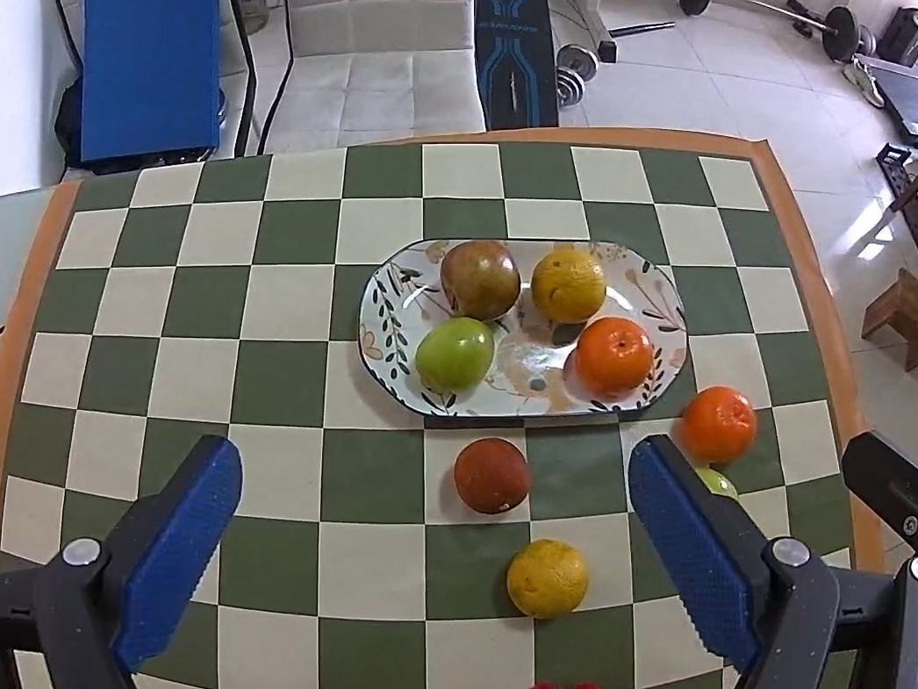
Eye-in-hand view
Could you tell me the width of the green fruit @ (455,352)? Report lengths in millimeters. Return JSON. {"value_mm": 62}
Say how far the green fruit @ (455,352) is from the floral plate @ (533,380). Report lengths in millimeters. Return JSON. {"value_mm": 81}
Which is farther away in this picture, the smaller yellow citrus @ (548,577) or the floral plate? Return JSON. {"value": "floral plate"}
